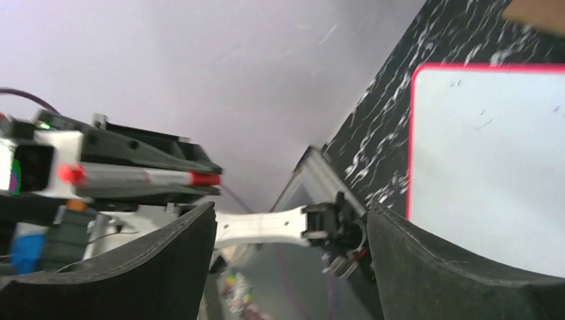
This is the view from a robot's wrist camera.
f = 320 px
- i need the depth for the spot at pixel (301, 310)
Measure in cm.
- Estimated at 73.5 cm.
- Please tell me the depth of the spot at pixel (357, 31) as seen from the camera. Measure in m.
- The depth is 0.762 m.
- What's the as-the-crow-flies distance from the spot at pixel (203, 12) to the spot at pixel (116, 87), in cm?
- 23.4 cm or so.
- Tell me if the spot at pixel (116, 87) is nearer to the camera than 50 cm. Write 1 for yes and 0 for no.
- 0
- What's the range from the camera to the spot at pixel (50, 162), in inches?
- About 10.9 in.
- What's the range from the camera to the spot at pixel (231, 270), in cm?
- 103.9 cm, roughly.
